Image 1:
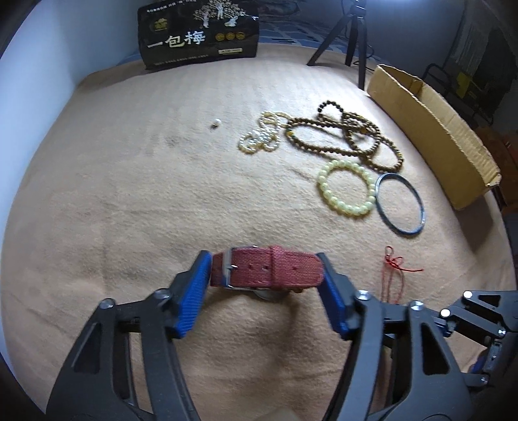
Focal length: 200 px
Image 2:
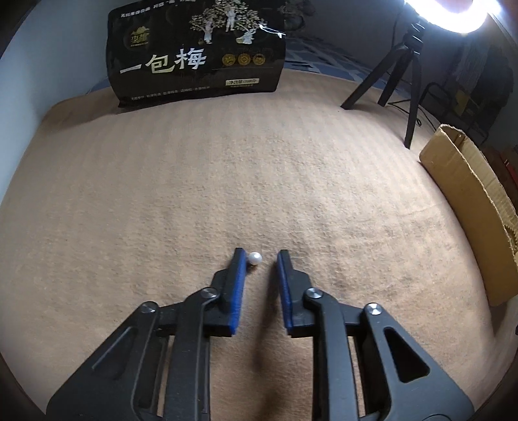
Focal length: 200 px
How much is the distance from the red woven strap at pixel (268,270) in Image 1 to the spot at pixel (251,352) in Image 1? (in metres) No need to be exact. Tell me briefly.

I get 0.07 m.

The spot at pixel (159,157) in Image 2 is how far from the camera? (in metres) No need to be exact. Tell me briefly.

That's 0.16 m.

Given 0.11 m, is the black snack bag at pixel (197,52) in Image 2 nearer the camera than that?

no

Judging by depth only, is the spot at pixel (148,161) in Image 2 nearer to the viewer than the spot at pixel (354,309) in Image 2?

no

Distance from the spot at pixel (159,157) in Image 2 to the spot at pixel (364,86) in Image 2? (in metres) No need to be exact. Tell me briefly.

The distance is about 0.30 m.

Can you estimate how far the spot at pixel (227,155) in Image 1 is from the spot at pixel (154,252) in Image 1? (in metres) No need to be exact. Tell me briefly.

About 0.11 m.

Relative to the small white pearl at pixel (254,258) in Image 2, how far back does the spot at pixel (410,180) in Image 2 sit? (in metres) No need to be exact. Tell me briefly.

Approximately 0.07 m.

